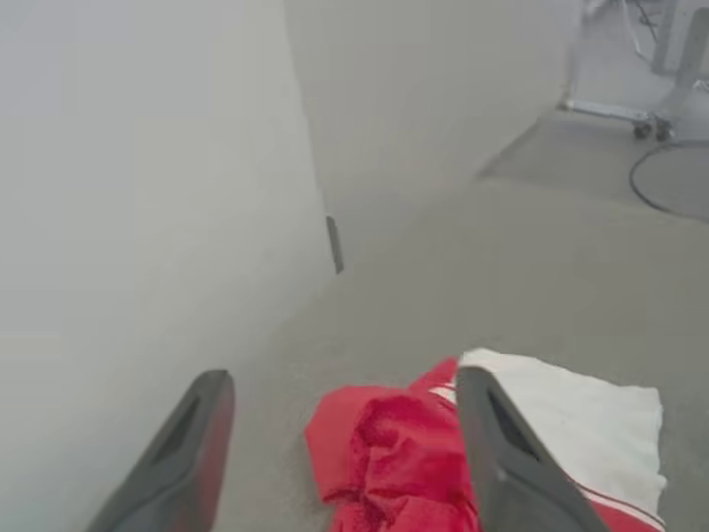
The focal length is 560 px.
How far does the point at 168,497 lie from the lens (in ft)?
0.246

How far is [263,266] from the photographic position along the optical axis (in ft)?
2.058

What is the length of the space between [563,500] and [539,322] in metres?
0.386

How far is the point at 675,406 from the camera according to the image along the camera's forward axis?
14.54 inches

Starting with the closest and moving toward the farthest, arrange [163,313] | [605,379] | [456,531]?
1. [456,531]
2. [605,379]
3. [163,313]

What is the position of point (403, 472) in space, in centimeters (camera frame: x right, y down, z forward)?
(2.7, 11.7, 31.3)

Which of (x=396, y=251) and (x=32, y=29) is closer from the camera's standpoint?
(x=32, y=29)

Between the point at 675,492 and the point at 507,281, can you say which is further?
the point at 507,281

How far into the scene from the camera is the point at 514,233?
542 millimetres

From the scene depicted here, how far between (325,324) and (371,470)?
0.170m

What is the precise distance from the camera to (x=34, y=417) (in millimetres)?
463

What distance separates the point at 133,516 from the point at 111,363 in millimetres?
481

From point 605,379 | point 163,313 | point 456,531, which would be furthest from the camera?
point 163,313

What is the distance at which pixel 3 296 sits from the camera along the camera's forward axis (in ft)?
1.357

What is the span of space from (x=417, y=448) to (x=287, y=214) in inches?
14.70

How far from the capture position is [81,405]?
495 millimetres

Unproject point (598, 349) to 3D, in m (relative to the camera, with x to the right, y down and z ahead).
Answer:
(0.178, 0.062, 0.410)

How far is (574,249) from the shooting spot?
51.0 cm

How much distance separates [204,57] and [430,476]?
15.14 inches

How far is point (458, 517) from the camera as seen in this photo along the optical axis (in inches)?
11.55

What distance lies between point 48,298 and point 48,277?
1.7cm

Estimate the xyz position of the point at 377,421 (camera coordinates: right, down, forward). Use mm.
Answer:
(14, 96, 343)

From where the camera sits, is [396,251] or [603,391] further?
[396,251]
